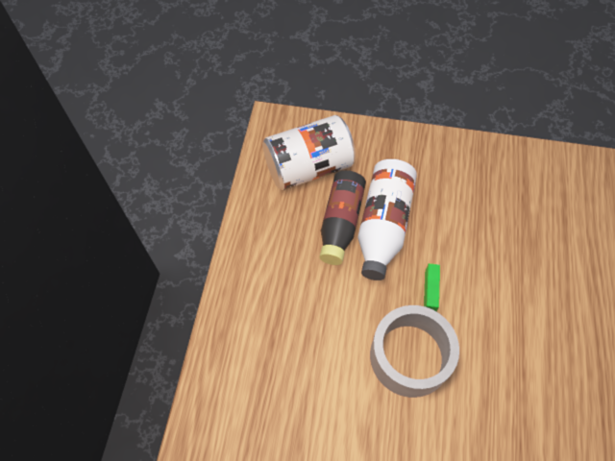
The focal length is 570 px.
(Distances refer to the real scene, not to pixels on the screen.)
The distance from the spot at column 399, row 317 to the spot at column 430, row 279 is 75 mm.
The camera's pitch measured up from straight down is 28°.
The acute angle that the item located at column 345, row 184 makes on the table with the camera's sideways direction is 77°.
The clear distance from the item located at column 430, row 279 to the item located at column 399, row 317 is 12 mm.
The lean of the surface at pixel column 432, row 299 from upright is 89°.
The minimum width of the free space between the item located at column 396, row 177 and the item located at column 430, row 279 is 38 mm.
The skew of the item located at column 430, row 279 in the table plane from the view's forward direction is 8°.
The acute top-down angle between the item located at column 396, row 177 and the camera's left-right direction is 76°.
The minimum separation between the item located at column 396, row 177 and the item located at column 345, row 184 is 6 mm.
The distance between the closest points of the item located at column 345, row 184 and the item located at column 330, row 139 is 5 mm.
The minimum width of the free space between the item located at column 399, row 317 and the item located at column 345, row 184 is 91 mm.
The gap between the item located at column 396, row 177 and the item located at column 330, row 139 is 28 mm.
